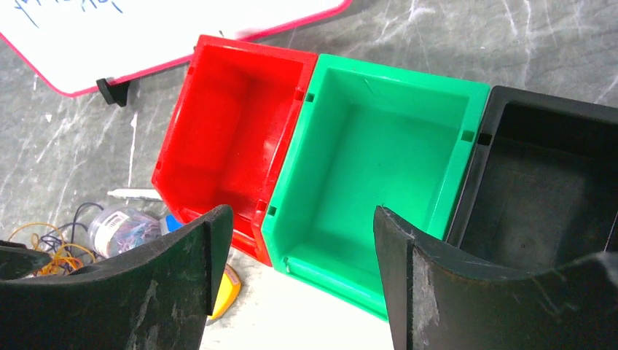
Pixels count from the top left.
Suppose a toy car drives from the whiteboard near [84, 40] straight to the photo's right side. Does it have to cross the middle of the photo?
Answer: yes
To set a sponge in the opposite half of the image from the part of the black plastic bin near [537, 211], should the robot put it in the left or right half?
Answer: left
